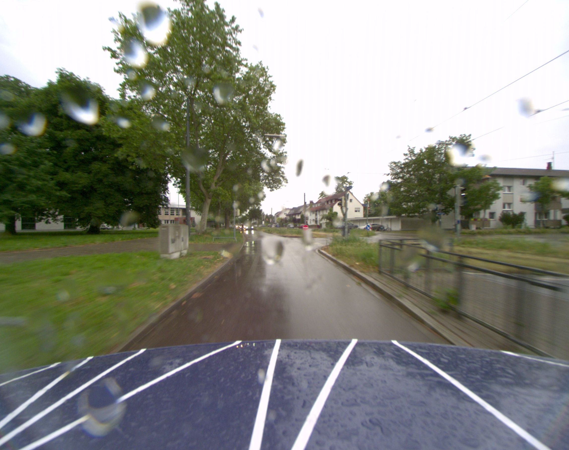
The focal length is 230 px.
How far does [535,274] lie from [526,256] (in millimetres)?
4418

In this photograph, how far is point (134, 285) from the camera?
523 centimetres

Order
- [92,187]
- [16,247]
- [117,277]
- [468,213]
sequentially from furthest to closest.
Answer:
[468,213] → [92,187] → [16,247] → [117,277]

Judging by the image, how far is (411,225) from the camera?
38876mm

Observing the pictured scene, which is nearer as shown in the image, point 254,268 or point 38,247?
point 254,268

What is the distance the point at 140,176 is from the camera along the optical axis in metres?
21.7

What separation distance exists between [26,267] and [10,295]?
9.81ft

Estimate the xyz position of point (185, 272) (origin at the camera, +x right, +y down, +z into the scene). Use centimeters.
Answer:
(-312, 149, 697)

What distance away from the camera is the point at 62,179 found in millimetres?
16491

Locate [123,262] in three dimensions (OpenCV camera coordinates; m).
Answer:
(-5.55, 1.28, 7.57)

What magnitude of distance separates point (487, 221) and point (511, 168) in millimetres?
17845

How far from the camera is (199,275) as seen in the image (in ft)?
22.8

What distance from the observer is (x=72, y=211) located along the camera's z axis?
59.5 ft

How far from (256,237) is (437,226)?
103 feet

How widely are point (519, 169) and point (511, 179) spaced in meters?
9.37

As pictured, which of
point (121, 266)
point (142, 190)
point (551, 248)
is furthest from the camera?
point (142, 190)

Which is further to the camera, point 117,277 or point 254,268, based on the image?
point 254,268

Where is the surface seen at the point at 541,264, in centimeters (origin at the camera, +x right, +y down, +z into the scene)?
(920, 141, 835)

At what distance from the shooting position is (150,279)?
18.5ft

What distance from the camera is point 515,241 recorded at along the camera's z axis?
1204cm

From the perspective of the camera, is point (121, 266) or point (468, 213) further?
point (468, 213)

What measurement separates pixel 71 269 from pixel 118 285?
2.47m

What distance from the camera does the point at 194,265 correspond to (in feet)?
27.0
